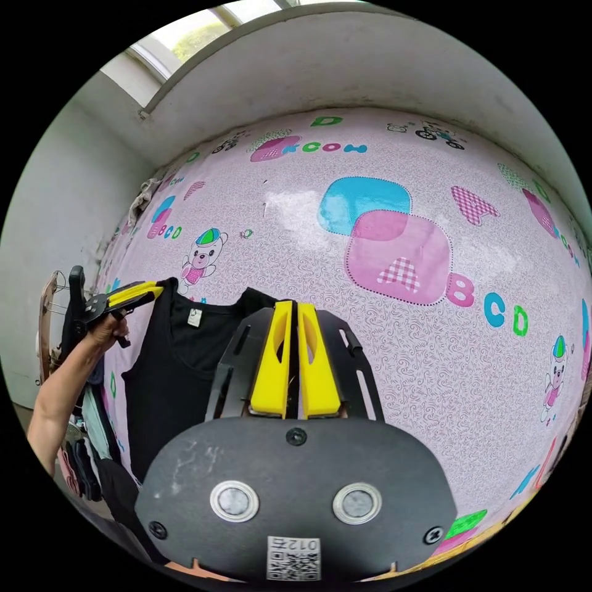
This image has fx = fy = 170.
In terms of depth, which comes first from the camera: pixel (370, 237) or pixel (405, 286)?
Pixel (405, 286).
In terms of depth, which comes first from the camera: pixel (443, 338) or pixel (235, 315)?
Pixel (443, 338).
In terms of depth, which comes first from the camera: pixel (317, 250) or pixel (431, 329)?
Pixel (431, 329).
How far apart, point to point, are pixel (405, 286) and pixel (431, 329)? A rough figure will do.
9 cm.
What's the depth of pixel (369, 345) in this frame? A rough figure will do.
28 cm.
